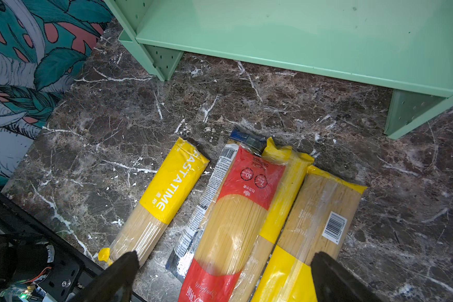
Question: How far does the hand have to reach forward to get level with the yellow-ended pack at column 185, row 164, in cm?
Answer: 24.9 centimeters

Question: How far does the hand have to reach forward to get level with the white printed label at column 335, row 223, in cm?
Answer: 13.3 centimeters

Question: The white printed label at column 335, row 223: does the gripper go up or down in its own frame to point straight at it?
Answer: down

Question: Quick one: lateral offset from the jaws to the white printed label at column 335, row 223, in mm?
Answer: right by 172 millimeters

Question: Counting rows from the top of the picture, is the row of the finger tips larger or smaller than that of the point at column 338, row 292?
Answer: smaller

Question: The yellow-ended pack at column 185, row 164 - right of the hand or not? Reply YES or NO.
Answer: NO

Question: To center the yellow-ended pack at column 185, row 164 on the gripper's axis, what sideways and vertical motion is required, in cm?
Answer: left by 7.3 centimeters, then down by 7.5 centimeters

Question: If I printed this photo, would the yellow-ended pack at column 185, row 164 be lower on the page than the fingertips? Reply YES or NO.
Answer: NO

